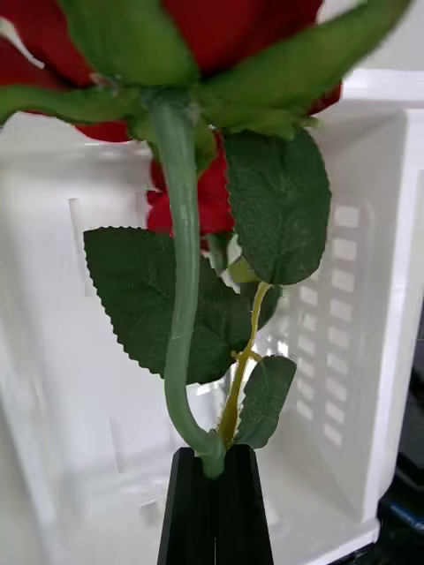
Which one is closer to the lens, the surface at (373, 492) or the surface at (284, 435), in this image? surface at (373, 492)
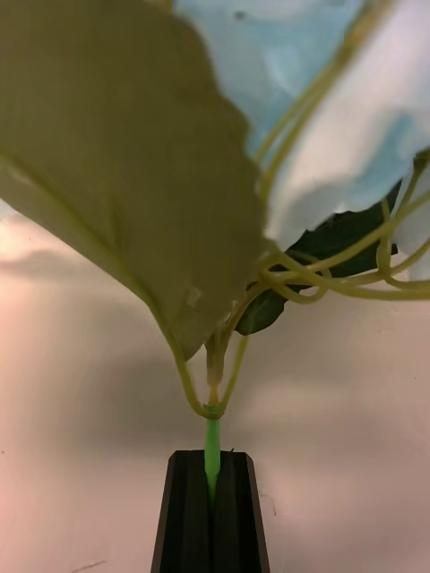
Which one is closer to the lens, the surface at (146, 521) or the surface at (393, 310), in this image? surface at (146, 521)
